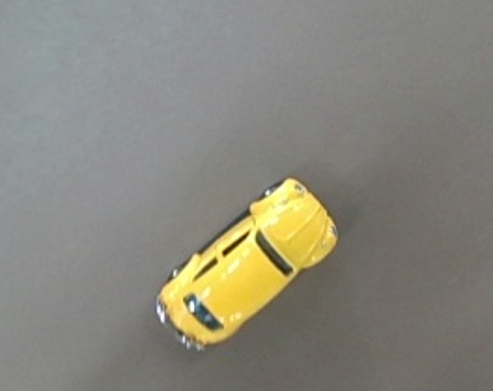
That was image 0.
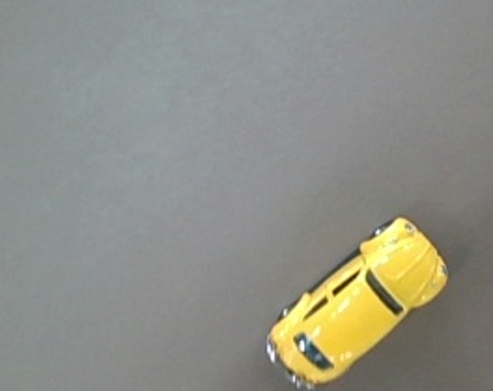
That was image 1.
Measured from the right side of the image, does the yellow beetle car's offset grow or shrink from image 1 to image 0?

grow

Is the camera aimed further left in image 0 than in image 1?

no

